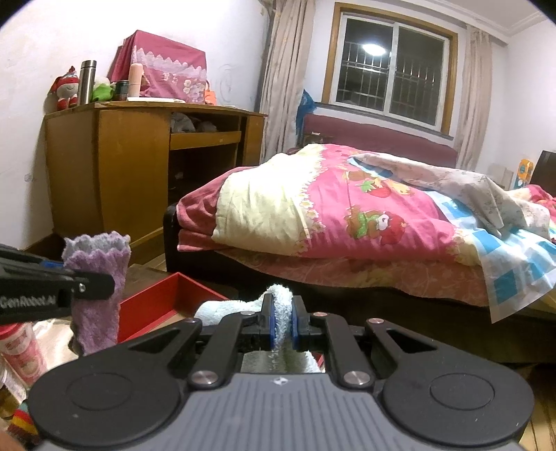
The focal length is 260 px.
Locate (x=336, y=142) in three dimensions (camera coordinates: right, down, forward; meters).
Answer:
(0.569, -1.018, 2.473)

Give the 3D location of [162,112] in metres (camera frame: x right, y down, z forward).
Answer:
(-0.432, -0.473, 0.794)

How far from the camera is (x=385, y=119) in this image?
246.0 centimetres

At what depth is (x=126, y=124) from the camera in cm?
66.1

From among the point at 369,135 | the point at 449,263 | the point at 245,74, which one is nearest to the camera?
the point at 449,263

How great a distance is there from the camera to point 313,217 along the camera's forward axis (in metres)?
0.441

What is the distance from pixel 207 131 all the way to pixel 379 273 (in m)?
1.057

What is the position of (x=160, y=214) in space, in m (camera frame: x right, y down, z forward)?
(-0.488, -0.110, 0.971)

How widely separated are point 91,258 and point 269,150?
266.4cm

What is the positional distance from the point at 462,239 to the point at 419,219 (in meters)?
0.093

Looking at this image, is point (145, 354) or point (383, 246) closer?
point (145, 354)

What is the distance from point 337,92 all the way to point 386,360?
10.475 ft

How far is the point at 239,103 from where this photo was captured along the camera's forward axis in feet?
7.512

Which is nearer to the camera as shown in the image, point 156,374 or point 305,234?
point 156,374

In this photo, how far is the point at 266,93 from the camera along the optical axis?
8.020ft

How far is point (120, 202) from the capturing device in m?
0.747

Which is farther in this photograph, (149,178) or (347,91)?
(347,91)

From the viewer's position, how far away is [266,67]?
2360mm

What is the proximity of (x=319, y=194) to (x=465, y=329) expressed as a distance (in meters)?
0.440

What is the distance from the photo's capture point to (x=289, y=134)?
2.591 meters

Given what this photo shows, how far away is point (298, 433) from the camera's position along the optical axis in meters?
0.039

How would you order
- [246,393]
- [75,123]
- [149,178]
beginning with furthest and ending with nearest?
[149,178], [75,123], [246,393]

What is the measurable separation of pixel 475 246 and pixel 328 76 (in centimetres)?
282.2
